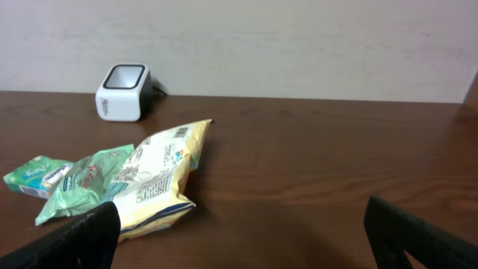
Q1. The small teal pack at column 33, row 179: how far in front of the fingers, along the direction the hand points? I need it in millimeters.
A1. About 181 millimetres

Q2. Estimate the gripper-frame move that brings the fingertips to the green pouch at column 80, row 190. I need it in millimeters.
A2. Left by 181 millimetres, down by 104 millimetres, forward by 151 millimetres

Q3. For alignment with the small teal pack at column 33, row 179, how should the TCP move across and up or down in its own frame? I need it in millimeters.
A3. Left by 260 millimetres, down by 110 millimetres

